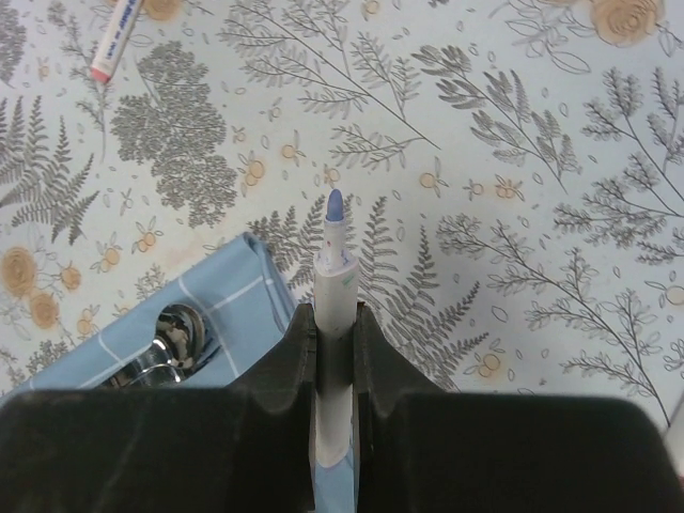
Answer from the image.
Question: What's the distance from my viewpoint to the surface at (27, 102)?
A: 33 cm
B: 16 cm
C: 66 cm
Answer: A

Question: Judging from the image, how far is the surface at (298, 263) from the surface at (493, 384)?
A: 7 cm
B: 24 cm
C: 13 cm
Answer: C

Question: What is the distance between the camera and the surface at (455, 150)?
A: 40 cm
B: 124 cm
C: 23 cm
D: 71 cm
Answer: C

